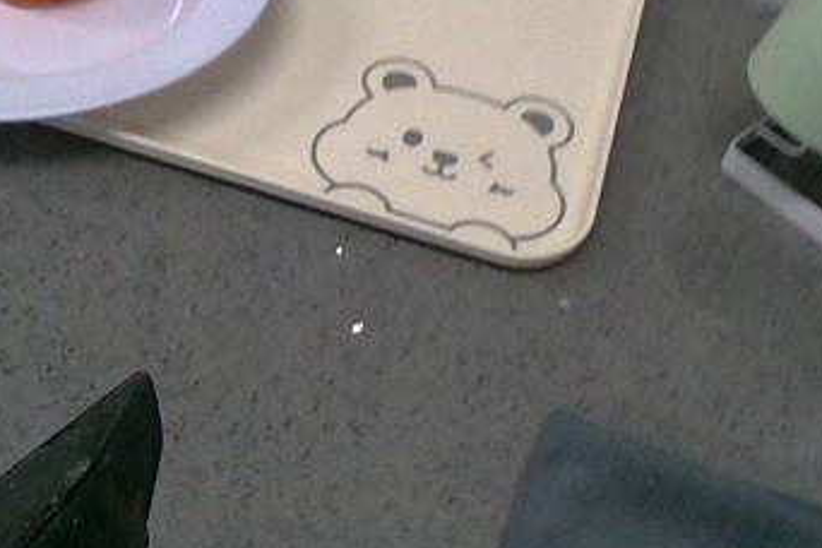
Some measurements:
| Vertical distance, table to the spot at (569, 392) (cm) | 0 |
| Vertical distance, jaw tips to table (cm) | 22 |
